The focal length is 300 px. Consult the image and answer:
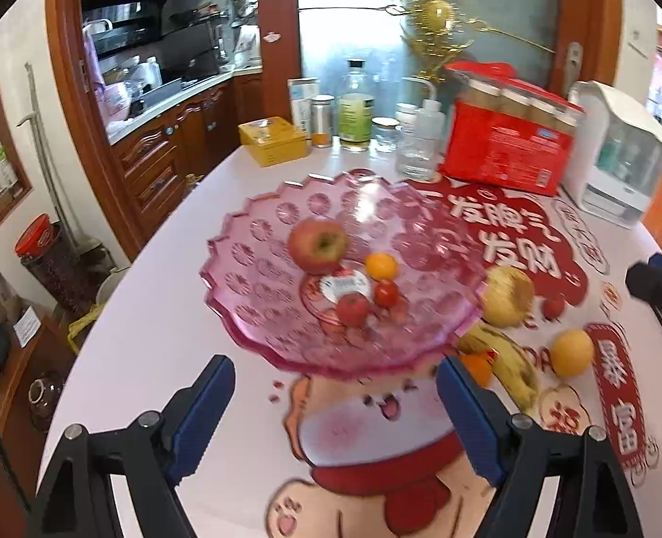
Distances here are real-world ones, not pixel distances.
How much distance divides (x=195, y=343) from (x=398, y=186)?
0.298 m

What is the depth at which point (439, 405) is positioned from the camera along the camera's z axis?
0.232 meters

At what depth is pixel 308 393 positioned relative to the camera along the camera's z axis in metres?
0.244

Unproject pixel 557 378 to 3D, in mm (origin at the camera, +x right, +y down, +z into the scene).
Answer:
(248, 116, 235)

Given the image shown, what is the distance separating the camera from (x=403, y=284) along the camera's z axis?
319 mm

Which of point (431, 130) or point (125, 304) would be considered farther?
point (431, 130)

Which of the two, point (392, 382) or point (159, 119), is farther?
point (159, 119)

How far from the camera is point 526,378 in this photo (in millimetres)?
213

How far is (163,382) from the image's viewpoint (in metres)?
0.246

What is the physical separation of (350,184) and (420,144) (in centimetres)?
20.5

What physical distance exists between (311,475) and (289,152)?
53.2 cm

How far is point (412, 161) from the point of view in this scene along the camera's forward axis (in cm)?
49.2

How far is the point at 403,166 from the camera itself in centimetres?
50.2

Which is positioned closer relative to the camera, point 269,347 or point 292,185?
point 269,347

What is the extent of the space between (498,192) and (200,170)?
5.277 ft

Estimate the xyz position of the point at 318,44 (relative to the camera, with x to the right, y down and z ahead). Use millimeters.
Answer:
(-28, -507, 526)

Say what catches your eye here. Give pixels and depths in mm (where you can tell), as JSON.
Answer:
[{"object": "pink glass fruit dish", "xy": [257, 326]}, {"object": "banana", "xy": [507, 364], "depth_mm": 226}, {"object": "yellow pear", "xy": [507, 296], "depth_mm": 253}, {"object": "white appliance", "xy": [622, 168]}, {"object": "red apple", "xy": [318, 245], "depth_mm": 304}, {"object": "yellow box", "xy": [273, 141], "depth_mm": 522}]

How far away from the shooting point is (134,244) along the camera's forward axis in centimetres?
106.0
